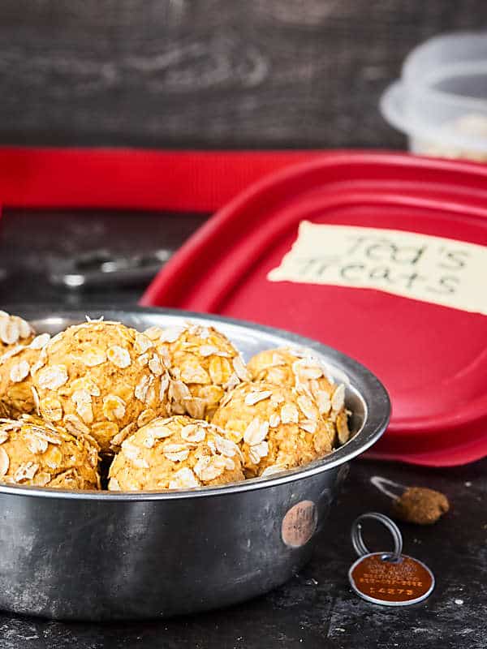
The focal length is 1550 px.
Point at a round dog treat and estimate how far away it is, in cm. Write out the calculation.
Pixel: (101, 380)
Edges: (36, 369), (165, 393)
Size in pixels = sqrt((165 - 36)^2 + (393 - 369)^2) = 131 px
True size ≈ 3.9 cm
Depth = focal length * true size / size in pixels = 1550 * 3.9 / 131 = 46.1 cm
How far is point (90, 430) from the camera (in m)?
0.461
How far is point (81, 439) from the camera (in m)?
0.454
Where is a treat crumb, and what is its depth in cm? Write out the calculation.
Pixel: (420, 505)
Edges: (393, 507), (449, 504)
Size in pixels = sqrt((449 - 393)^2 + (507 - 504)^2) = 56 px
True size ≈ 1.9 cm
Depth = focal length * true size / size in pixels = 1550 * 1.9 / 56 = 52.6 cm
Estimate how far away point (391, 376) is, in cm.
57.0
